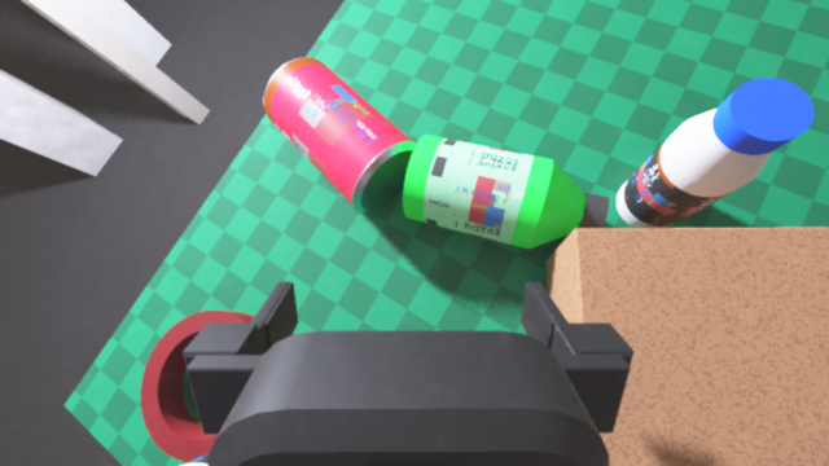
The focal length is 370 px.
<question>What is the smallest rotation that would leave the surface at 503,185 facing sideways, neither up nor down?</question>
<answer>82°.</answer>
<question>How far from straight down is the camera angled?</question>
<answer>18°.</answer>
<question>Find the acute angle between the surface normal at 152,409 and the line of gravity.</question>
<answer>1°.</answer>
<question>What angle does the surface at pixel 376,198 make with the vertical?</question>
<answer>0°.</answer>
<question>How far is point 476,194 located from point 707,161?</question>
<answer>0.12 m.</answer>
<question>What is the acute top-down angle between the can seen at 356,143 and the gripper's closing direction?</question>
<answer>46°.</answer>
